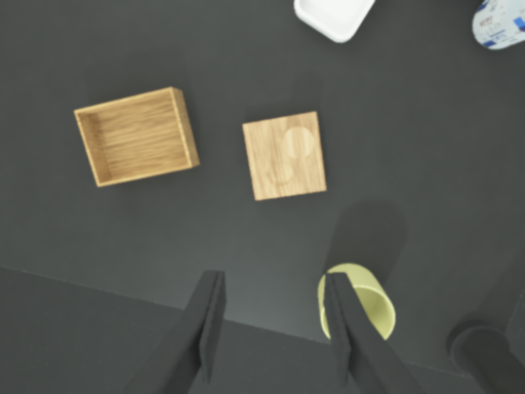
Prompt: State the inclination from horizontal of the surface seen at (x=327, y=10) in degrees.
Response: Approx. 0 deg.

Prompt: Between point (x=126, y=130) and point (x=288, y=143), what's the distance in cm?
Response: Approx. 25.4 centimeters.

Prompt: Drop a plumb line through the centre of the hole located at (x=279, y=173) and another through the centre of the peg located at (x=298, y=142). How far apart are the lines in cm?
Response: Approx. 5.3 centimeters.

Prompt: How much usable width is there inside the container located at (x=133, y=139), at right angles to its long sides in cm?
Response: Approx. 10.5 centimeters.

